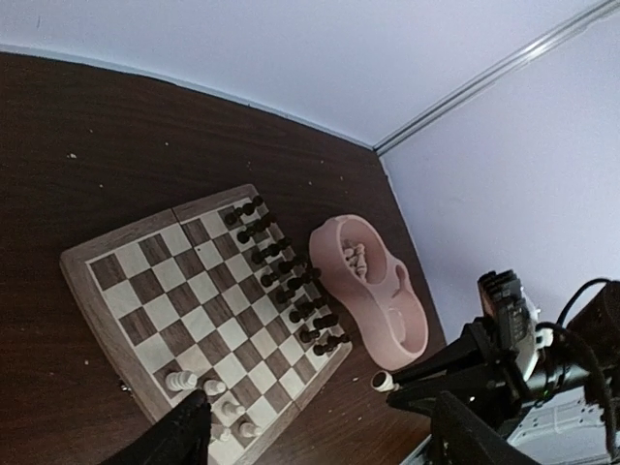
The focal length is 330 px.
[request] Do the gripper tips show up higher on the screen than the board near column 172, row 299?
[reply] No.
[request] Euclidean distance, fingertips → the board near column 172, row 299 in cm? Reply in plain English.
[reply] About 26.9 centimetres straight-line.
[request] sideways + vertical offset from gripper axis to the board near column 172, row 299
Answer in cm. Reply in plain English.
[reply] You'd move 15.6 centimetres left and 9.7 centimetres down.
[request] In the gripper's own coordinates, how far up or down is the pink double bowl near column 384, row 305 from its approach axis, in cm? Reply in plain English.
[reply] You'd move 22.6 centimetres down.
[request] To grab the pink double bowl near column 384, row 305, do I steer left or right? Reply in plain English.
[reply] The pink double bowl near column 384, row 305? right.
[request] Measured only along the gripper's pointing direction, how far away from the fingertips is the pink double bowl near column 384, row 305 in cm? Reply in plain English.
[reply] Roughly 37.4 centimetres ahead of the tips.
